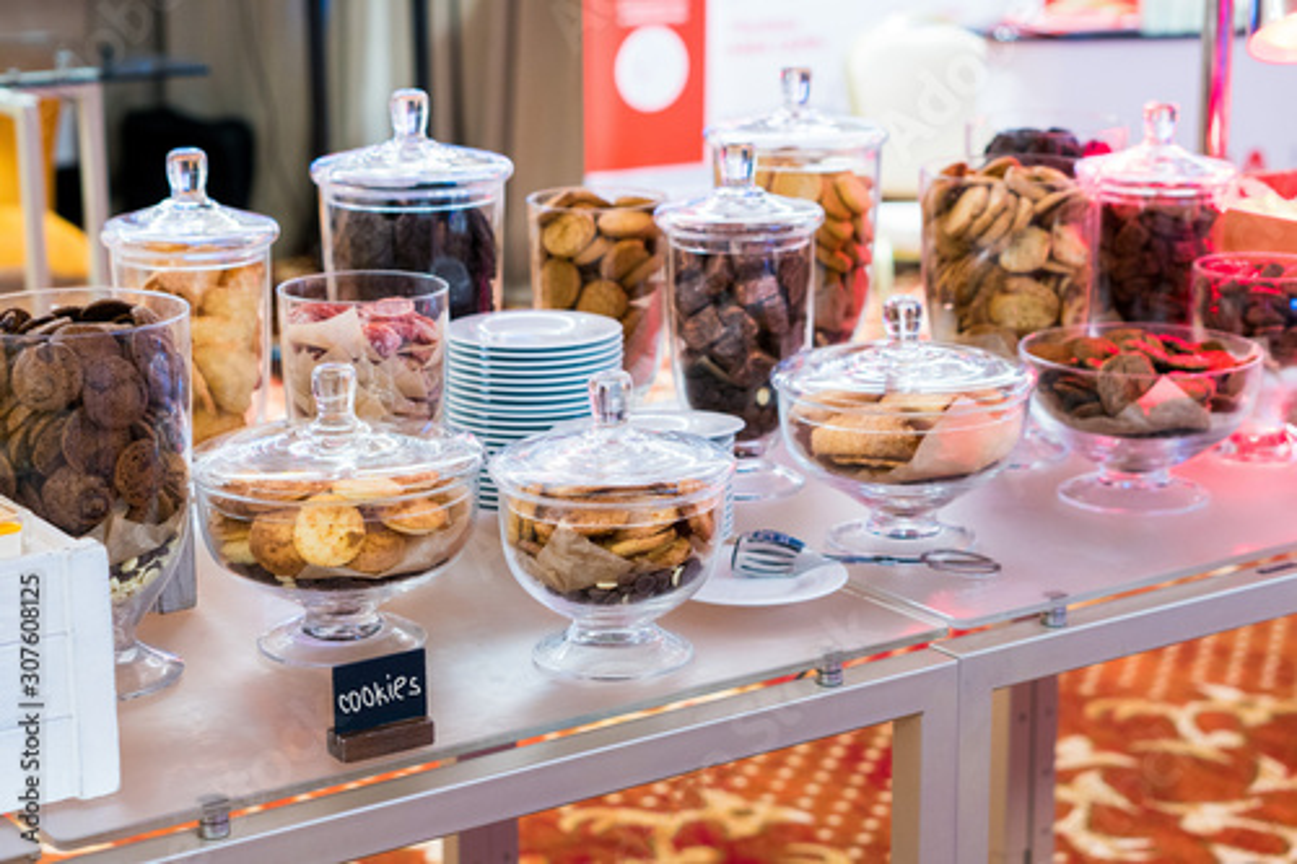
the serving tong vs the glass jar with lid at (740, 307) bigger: The glass jar with lid.
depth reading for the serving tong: 8 feet.
